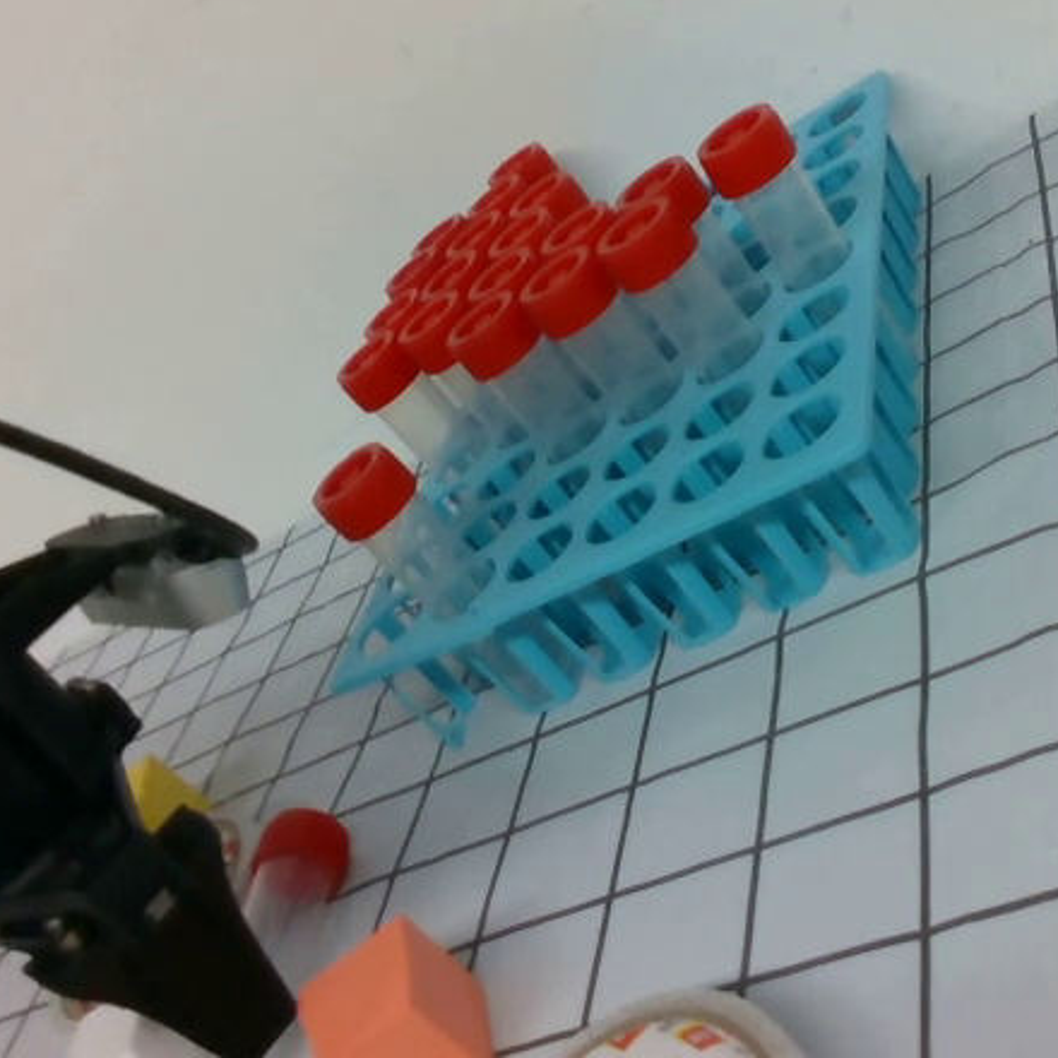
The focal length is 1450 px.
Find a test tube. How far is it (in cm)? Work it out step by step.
Pixel: (751, 167)
Opposite edges: (727, 120), (828, 272)
Apparent size = √((828 - 727)² + (272 - 120)²) = 182 px
Real size ≈ 5.7 cm
Distance from the camera = focal length × real size / apparent size = 1450 × 5.7 / 182 = 45.4 cm
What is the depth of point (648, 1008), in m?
0.325
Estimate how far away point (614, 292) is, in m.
0.441
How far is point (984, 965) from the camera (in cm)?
29.4
